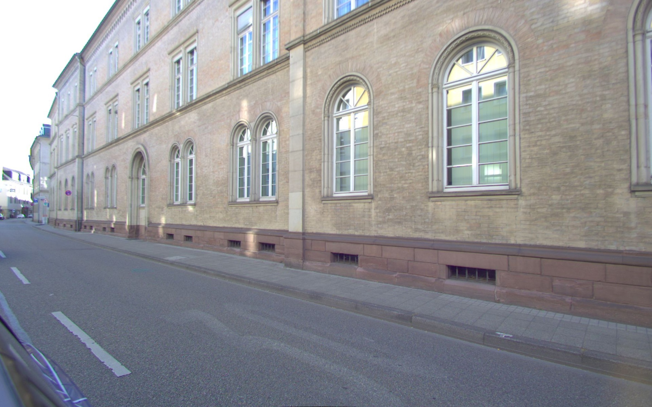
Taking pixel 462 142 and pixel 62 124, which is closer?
pixel 462 142

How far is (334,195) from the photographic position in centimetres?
839

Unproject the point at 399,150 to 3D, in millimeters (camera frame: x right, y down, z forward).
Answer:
(1609, -1039, 6940)

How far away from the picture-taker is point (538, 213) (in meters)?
5.23

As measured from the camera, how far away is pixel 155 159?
55.4ft

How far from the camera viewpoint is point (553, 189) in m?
5.10

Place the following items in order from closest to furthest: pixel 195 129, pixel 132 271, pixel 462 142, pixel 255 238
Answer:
pixel 462 142
pixel 132 271
pixel 255 238
pixel 195 129

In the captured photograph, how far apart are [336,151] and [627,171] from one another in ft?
18.0

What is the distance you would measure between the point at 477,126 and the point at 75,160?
105ft

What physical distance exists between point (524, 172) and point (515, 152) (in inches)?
14.2

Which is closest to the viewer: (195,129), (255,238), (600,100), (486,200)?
(600,100)

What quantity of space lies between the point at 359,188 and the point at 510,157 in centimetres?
347

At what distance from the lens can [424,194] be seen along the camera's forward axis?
6.56 meters

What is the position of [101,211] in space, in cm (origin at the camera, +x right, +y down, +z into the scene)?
(-1524, 60, 2351)

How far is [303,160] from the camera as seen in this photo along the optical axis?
29.0 ft

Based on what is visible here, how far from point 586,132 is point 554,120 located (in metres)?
0.46

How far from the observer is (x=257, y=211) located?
10.8 m

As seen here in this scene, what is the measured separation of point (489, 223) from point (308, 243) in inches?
170

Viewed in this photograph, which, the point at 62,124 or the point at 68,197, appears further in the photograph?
the point at 62,124

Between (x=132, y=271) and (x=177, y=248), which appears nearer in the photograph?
(x=132, y=271)

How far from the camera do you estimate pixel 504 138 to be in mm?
6174

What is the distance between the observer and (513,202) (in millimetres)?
5470

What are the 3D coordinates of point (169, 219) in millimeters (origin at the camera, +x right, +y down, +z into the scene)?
(-6926, 765, 15506)
